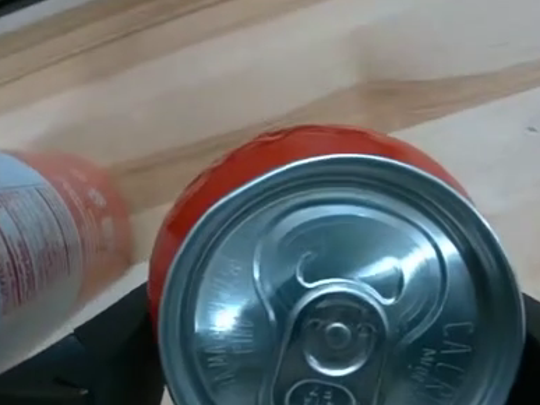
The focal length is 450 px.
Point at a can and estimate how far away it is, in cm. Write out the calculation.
Position in the image: (339, 306)
Edges: (151, 295), (519, 295)
Size in pixels = 519 - 151 = 368 px
Physical size ~ 6.0 cm
Distance from the camera = focal length * physical size / size in pixels = 450 * 6.0 / 368 = 7.3 cm
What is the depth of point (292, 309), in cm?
7.4
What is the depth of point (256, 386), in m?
0.076
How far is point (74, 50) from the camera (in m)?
0.182
